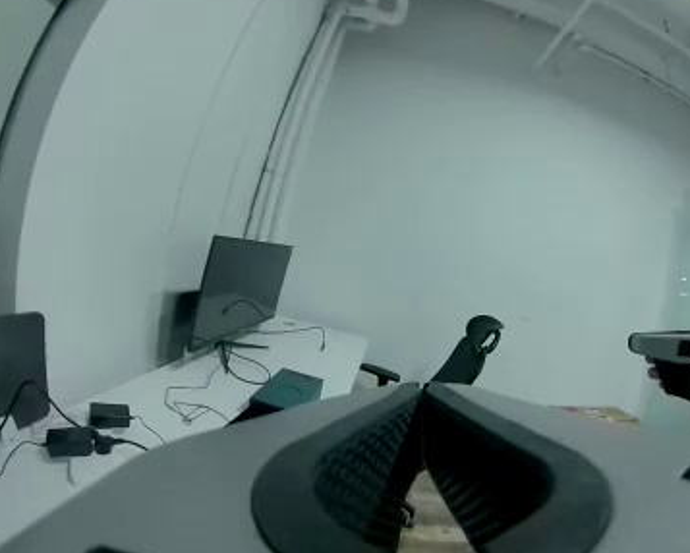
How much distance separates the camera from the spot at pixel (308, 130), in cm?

Roughly 168.1cm.

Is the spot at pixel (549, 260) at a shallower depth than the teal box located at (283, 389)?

No.

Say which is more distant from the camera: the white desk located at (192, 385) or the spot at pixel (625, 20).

The spot at pixel (625, 20).

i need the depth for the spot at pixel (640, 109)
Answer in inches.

Roughly 58.5in.

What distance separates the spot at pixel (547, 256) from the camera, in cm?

Roughly 171.3cm.

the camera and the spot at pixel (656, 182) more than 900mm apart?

Yes.

